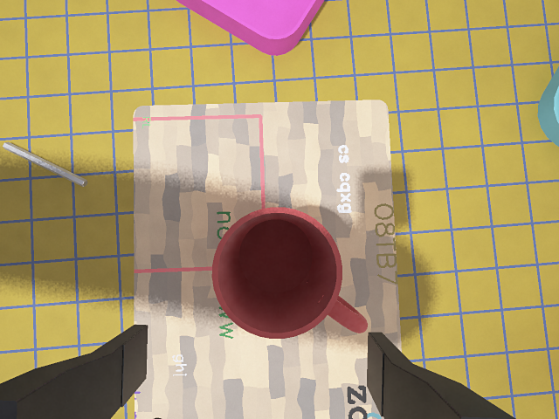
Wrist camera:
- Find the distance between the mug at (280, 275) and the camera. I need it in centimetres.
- 26.9 centimetres.
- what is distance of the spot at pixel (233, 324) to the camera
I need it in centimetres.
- Its depth is about 26.9 centimetres.
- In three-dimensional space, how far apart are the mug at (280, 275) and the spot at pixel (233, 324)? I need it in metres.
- 0.057 metres
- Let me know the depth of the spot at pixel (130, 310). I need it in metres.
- About 0.269 metres.
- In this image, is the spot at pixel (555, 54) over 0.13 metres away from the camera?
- yep
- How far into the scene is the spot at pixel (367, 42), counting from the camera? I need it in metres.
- About 0.288 metres.
